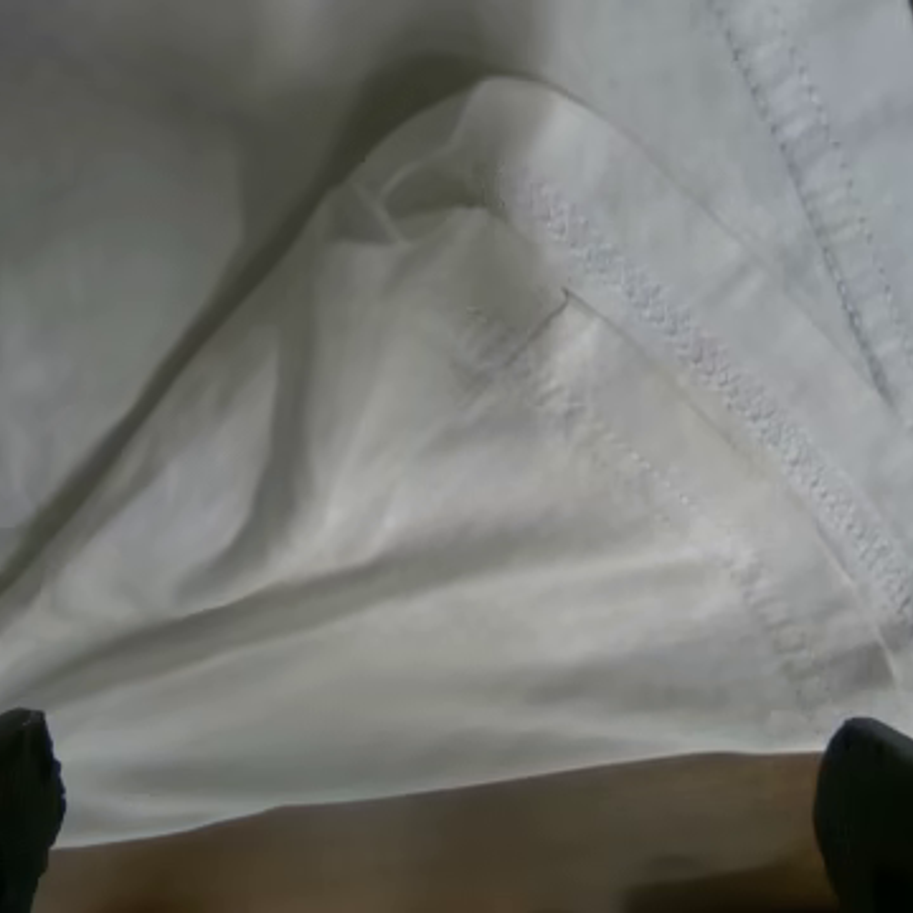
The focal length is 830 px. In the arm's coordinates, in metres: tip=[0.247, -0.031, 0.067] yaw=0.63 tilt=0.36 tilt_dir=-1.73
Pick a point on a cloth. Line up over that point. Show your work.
Cloth: at (538, 495)
Spot straight below the gripper: (548, 389)
Gap right in the picture ≈ 0.000 m
Gap up in the picture ≈ -0.026 m
Picture right, in the arm's axes = (cos(yaw), sin(yaw)) = (cos(0.63), sin(0.63)) = (0.808, 0.589)
Picture up, in the arm's axes = (-sin(yaw), cos(yaw)) = (-0.589, 0.808)
Move = gap right × picture right + gap up × picture up = 0.000 × (0.808, 0.589) + (-0.026) × (-0.589, 0.808) = (0.015, -0.021) m
Goal = tip + move = (0.247, -0.031) + (0.015, -0.021) = (0.262, -0.052) m
Length of the move = √(0.015² + (-0.021)²) = 0.026 m
Lined up before the move (within 0.02 m)? 0.026 ≥ 0.02, so no
